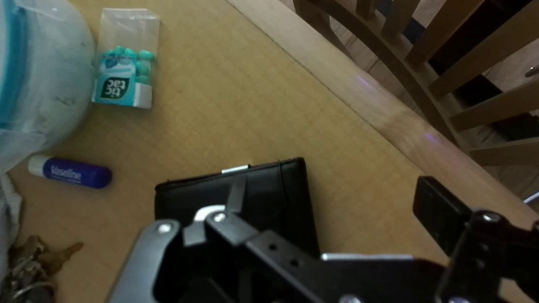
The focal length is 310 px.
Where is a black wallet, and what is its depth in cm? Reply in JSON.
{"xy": [263, 193], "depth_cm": 19.6}
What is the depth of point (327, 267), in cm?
8.0
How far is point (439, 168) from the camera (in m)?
0.19
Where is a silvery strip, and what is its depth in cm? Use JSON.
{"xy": [236, 168], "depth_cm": 21.6}
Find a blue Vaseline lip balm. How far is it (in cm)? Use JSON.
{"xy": [71, 172], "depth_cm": 24.1}
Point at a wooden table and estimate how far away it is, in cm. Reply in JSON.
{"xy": [202, 105], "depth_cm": 23.0}
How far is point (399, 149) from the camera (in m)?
0.20
